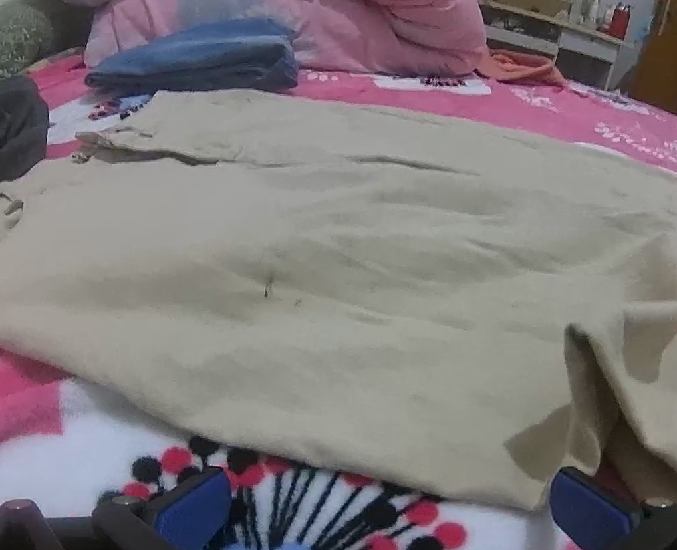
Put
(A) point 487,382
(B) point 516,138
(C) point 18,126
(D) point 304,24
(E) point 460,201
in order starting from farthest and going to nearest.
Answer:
(D) point 304,24 > (B) point 516,138 > (C) point 18,126 > (E) point 460,201 > (A) point 487,382

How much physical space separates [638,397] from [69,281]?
23.3cm

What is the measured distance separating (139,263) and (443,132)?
376 mm

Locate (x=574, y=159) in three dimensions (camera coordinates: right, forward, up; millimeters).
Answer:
(260, 508, 139)

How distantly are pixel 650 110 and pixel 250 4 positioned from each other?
3.485ft

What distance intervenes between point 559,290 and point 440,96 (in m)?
0.51

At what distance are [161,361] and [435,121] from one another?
0.45 m

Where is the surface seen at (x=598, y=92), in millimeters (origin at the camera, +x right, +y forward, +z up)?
(656, 1123, 506)

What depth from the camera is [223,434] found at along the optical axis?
0.16 m

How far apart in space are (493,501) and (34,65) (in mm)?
952

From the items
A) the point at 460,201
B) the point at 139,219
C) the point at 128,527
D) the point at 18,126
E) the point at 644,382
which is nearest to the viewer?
the point at 128,527

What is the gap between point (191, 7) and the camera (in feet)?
2.33

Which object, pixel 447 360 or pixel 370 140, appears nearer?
pixel 447 360

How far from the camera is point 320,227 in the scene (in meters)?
0.27

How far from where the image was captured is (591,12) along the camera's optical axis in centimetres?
191.6

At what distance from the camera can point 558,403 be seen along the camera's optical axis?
18.5 cm

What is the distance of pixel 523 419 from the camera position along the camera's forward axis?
0.18m

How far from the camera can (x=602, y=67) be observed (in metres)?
2.02

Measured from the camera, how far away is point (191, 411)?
0.17 meters

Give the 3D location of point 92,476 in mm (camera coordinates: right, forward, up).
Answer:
(-87, 146, -65)

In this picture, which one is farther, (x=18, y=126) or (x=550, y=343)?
(x=18, y=126)

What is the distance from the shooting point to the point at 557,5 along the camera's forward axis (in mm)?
1911

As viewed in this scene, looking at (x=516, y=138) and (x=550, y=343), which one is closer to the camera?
(x=550, y=343)
